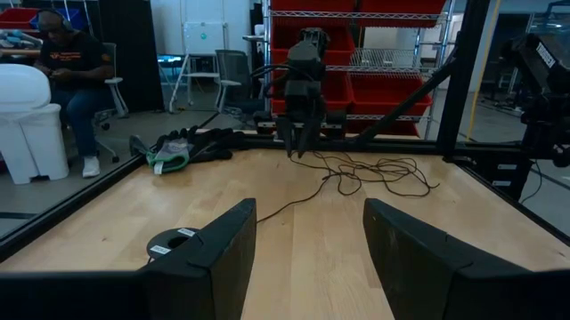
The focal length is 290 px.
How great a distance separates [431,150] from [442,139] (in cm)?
3.8

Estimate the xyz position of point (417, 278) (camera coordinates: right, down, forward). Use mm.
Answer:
(33, 30, 73)

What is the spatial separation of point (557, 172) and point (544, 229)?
2.71 metres

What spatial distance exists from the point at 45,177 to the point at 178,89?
2.50 metres

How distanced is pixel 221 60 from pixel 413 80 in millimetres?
1934

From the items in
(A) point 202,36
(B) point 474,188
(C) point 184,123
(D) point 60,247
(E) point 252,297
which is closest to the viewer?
(E) point 252,297

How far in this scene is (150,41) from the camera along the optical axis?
3945 mm

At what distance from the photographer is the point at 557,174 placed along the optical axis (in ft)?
7.70

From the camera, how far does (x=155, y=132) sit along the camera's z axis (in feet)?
10.64

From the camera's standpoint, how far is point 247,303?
0.945 feet

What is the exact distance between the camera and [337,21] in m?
1.76

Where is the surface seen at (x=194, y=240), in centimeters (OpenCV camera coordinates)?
(-2.3, 2.0, 7.2)

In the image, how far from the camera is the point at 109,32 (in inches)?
144.74

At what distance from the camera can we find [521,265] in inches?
13.71

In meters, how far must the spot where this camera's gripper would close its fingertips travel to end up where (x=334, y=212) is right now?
0.36

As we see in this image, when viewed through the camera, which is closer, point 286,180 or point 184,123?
point 286,180

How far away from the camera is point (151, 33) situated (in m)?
3.93

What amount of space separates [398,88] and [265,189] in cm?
166.6

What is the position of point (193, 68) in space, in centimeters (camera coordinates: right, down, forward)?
(-143.4, -145.3, 441.7)

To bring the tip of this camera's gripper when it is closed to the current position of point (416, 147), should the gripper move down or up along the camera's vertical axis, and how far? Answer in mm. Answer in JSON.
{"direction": "up", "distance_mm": 58}

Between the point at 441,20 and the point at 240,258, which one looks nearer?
the point at 240,258

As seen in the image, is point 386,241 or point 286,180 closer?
point 386,241

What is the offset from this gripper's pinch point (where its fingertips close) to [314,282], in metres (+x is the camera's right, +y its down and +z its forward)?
(0.021, 0.113, 0.207)

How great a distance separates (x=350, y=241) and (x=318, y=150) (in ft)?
1.25

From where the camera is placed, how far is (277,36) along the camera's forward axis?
70.58 inches

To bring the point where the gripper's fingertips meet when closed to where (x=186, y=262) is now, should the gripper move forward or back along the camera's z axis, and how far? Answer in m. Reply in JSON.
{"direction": "back", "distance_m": 0.049}

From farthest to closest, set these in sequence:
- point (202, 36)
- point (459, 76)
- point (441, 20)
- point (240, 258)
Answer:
point (202, 36) > point (441, 20) > point (459, 76) > point (240, 258)
